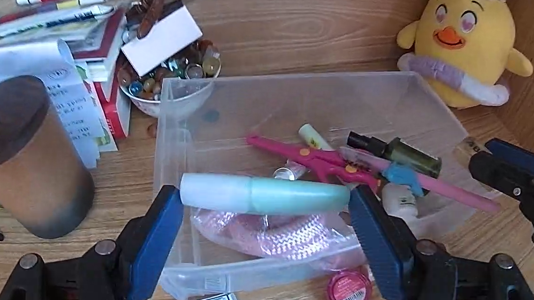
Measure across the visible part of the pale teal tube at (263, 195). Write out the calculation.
Actual size ≈ 1.5 cm
Edge pixels: (262, 215), (265, 177)
Size in the image = √((265 − 262)² + (215 − 177)²) = 38 px
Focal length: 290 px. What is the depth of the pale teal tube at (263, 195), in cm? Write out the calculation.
Distance from the camera = focal length × actual size / size in the image = 290 × 1.5 / 38 = 11.4 cm
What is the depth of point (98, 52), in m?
0.197
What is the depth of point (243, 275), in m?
0.138
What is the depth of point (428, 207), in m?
0.216
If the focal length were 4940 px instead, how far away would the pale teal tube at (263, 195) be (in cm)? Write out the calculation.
Distance from the camera = focal length × actual size / size in the image = 4940 × 1.5 / 38 = 195.0 cm
